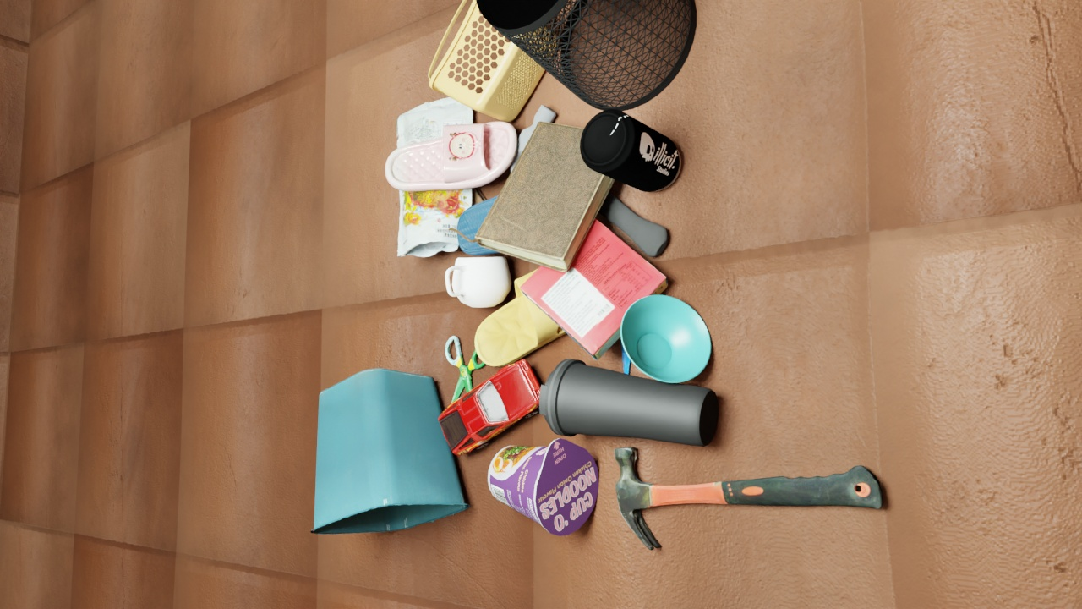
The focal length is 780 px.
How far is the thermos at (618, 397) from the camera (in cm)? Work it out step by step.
Edge pixels: (539, 396), (719, 410)
True size parallel to the image plane ≈ 23.6 cm
Size in pixels = sqrt((719 - 539)^2 + (410 - 396)^2) = 181 px
Distance from the camera = focal length * true size / size in pixels = 780 * 23.6 / 181 = 101.7 cm
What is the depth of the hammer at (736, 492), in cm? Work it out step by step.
Edge pixels: (616, 485), (883, 505)
True size parallel to the image plane ≈ 32.8 cm
Size in pixels = sqrt((883 - 616)^2 + (505 - 485)^2) = 268 px
Distance from the camera = focal length * true size / size in pixels = 780 * 32.8 / 268 = 95.5 cm
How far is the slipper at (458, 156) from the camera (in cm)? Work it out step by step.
Edge pixels: (385, 164), (516, 151)
True size parallel to the image plane ≈ 20.5 cm
Size in pixels = sqrt((516 - 385)^2 + (164 - 151)^2) = 132 px
Distance from the camera = focal length * true size / size in pixels = 780 * 20.5 / 132 = 121.1 cm
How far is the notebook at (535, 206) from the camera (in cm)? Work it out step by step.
Edge pixels: (580, 128), (512, 257)
True size parallel to the image plane ≈ 20.5 cm
Size in pixels = sqrt((580 - 512)^2 + (257 - 128)^2) = 146 px
Distance from the camera = focal length * true size / size in pixels = 780 * 20.5 / 146 = 109.5 cm
